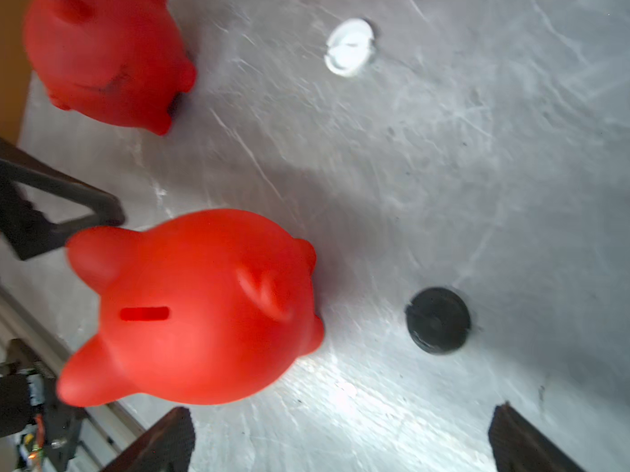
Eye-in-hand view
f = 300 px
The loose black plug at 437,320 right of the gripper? Yes
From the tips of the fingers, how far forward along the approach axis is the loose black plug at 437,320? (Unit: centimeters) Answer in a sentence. Along the tool axis, the loose black plug at 437,320 sits beyond the tool tip by 7.3 centimeters.
